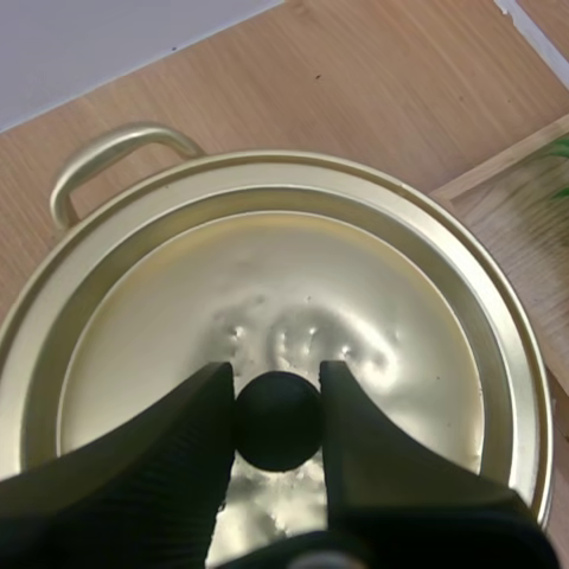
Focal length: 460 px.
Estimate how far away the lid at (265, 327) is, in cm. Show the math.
True size ≈ 16.8 cm
Opposite edges: (11, 311), (534, 344)
Apparent size = sqrt((534 - 11)^2 + (344 - 311)^2) = 524 px
Depth = focal length * true size / apparent size = 460 * 16.8 / 524 = 14.7 cm
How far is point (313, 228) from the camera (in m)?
0.158
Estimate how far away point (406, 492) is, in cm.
5.7
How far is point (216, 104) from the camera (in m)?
0.248
